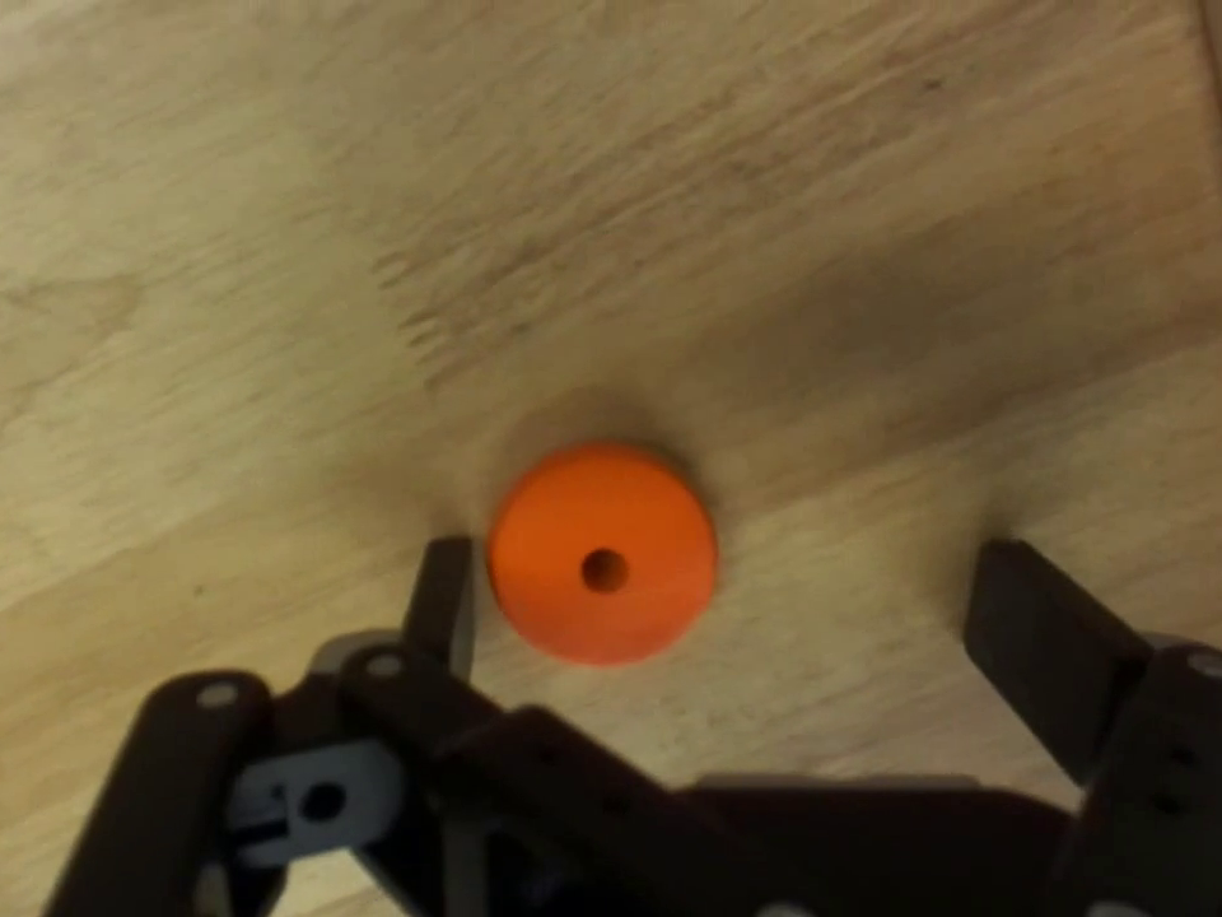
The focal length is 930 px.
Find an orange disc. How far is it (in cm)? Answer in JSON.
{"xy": [602, 552], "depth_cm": 15.0}
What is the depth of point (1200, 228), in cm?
14.4
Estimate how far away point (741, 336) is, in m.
0.15
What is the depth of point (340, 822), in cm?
11.6
